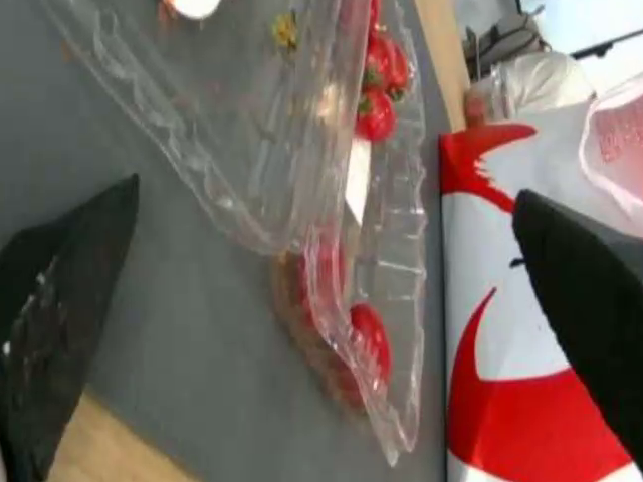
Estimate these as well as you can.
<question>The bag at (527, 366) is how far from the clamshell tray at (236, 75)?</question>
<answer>252 mm</answer>
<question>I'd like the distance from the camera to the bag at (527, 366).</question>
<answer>328 mm</answer>
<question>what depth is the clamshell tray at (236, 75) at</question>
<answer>166 mm</answer>
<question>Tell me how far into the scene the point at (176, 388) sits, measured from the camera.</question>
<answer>127 mm</answer>
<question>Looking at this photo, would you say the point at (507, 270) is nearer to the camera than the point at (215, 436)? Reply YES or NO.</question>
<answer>NO</answer>
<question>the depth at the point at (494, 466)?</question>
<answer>321 mm</answer>
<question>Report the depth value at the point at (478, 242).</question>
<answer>386 mm</answer>
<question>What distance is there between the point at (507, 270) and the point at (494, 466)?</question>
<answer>102 mm</answer>
